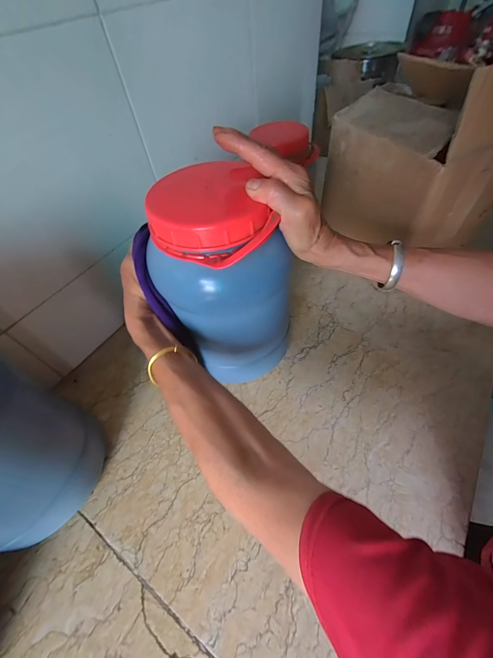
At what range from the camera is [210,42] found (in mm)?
593

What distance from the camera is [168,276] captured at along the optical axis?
30.9cm

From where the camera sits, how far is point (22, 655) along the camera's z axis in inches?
11.31

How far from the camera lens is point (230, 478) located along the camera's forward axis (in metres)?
0.211

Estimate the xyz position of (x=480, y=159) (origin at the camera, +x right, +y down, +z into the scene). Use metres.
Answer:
(0.303, -0.220, 0.360)

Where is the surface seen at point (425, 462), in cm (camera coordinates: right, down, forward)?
(23.1, 17.2, 36.0)

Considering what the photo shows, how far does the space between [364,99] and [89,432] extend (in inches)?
26.56

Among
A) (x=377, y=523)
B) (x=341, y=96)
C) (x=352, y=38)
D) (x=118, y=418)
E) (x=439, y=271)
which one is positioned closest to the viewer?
(x=377, y=523)

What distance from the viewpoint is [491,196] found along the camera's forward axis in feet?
1.407

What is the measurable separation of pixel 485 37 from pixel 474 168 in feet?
5.776

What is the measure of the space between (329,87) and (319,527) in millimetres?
1298

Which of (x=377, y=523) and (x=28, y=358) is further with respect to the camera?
(x=28, y=358)

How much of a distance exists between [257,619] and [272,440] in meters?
0.202

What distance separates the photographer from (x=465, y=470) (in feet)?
1.149

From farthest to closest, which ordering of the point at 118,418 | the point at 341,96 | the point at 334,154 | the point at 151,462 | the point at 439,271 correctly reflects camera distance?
the point at 341,96 → the point at 334,154 → the point at 118,418 → the point at 151,462 → the point at 439,271

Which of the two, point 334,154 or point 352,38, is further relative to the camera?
point 352,38

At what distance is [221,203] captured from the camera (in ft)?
0.864

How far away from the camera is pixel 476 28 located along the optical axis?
133.7 centimetres

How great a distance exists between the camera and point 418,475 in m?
0.353

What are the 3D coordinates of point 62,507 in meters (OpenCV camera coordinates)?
(-0.217, 0.211, 0.328)

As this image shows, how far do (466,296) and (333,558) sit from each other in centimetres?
26.6

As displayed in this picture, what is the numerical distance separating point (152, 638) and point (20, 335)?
15.99 inches

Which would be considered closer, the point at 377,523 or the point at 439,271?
the point at 377,523
